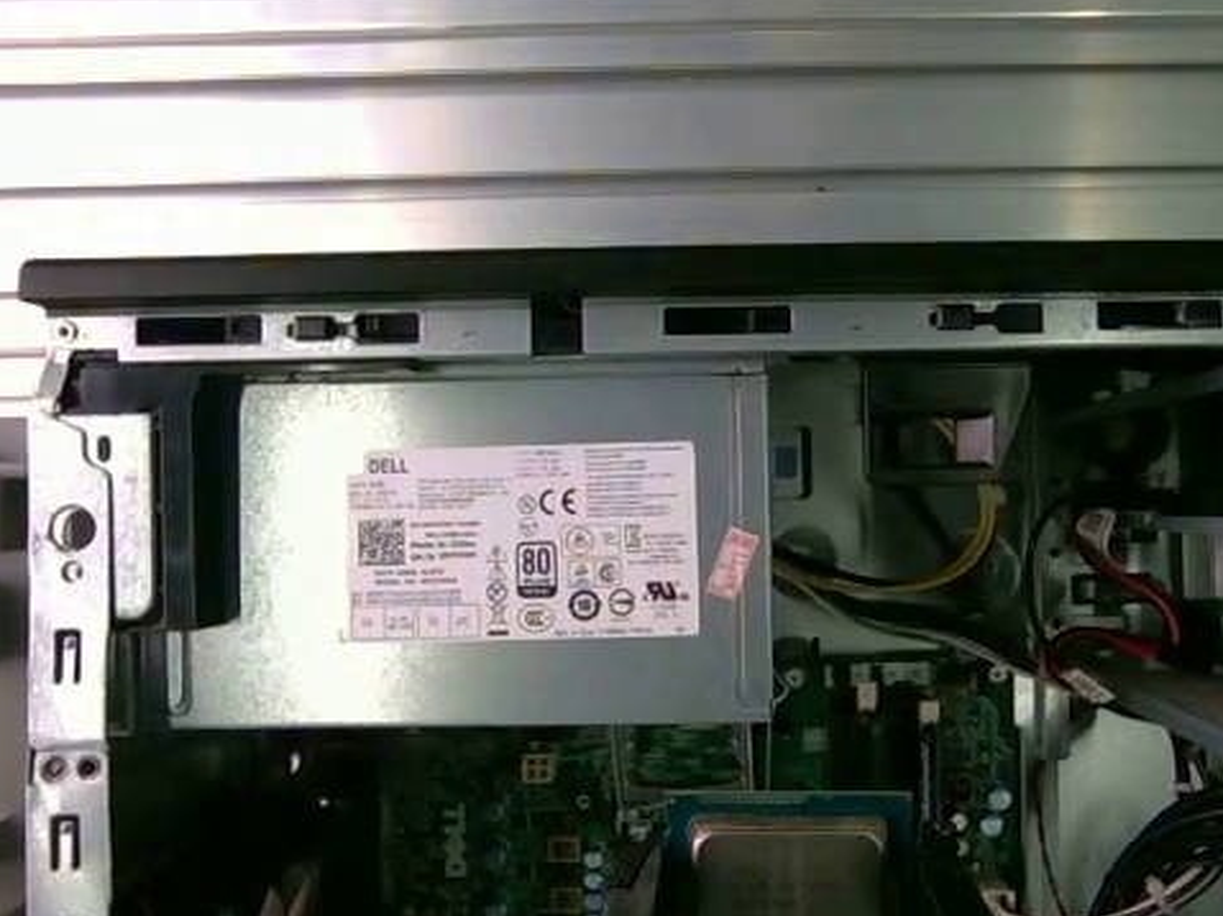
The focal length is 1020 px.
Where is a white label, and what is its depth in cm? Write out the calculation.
Position in the image: (479, 543)
Edges: (352, 546), (695, 539)
Size in pixels = sqrt((695 - 352)**2 + (546 - 539)**2) = 343 px
Real size ~ 7.5 cm
Depth = focal length * real size / size in pixels = 1020 * 7.5 / 343 = 22.3 cm
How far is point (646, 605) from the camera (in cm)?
22.2
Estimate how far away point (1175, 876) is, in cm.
30.6
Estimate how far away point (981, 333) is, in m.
0.21
